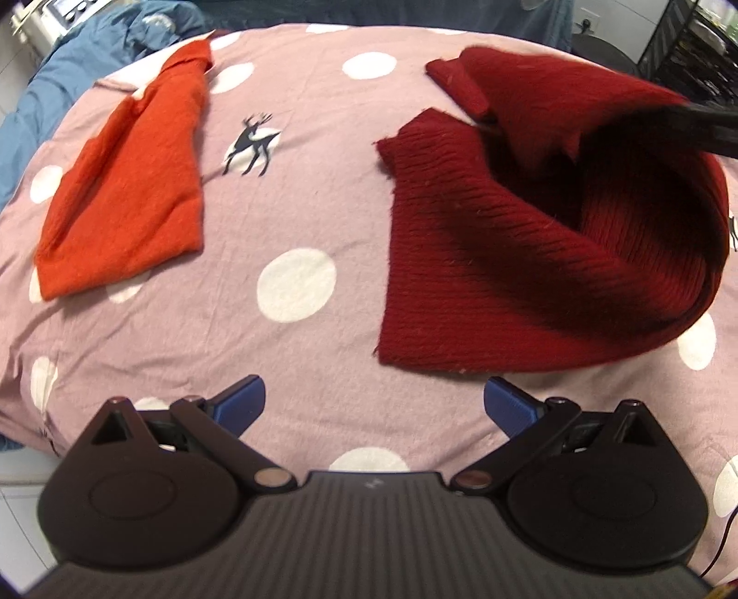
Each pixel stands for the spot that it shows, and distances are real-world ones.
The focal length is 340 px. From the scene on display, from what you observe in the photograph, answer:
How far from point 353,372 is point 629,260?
0.213 m

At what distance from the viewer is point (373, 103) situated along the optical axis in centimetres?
34.8

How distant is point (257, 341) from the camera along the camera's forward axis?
0.884ft

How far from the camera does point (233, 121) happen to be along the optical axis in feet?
1.159

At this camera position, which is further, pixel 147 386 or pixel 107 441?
pixel 147 386

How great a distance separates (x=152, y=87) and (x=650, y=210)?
52.6 centimetres

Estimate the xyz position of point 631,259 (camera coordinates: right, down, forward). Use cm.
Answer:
(16.9, -2.5, 17.3)

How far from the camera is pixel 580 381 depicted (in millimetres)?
224

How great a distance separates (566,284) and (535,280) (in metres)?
0.022

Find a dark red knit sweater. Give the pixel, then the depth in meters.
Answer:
[507, 257], 0.213 meters

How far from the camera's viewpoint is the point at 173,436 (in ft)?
0.271

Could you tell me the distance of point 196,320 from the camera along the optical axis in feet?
0.912

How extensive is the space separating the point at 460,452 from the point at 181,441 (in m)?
0.200

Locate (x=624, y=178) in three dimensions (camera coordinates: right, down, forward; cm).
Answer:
(16.7, -7.8, 16.8)

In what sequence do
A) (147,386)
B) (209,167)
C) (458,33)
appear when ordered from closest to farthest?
(147,386)
(209,167)
(458,33)

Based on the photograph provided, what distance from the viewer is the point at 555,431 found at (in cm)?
7.5

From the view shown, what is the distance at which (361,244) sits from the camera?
29.3cm

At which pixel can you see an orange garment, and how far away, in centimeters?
[128,185], 27.8 centimeters

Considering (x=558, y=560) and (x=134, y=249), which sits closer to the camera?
(x=558, y=560)
